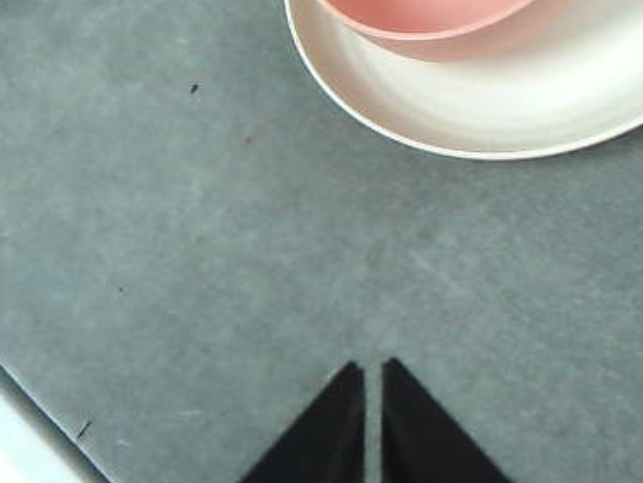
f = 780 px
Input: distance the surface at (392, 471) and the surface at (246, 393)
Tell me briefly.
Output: They're about 21.6 centimeters apart.
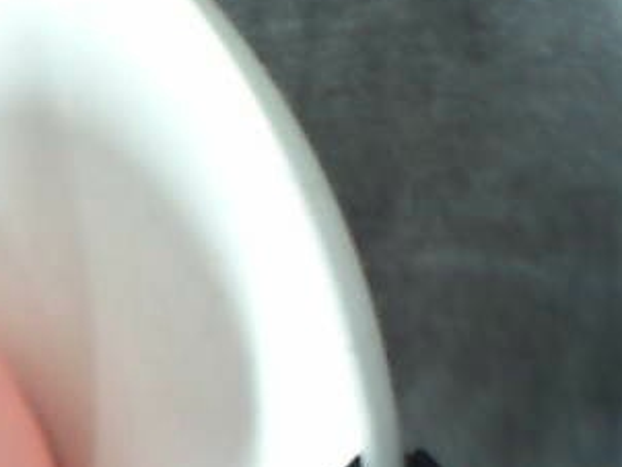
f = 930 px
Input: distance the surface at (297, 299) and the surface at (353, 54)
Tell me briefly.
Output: They're about 7.0 centimeters apart.
